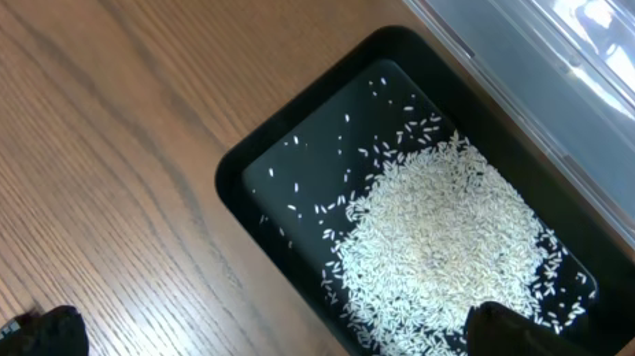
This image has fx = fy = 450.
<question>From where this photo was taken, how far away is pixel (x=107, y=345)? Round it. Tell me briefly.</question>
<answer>The camera sees pixel (x=107, y=345) at a depth of 32 cm.</answer>
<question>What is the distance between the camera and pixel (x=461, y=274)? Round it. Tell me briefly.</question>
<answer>Pixel (x=461, y=274) has a depth from the camera of 35 cm.</answer>
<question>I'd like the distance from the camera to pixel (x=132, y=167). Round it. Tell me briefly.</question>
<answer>Relative to the camera, pixel (x=132, y=167) sits at a depth of 34 cm.</answer>
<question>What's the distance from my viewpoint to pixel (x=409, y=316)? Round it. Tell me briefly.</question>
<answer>The depth of pixel (x=409, y=316) is 34 cm.</answer>
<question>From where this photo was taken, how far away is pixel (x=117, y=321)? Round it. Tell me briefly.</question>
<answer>Measured from the camera, pixel (x=117, y=321) is 33 cm away.</answer>
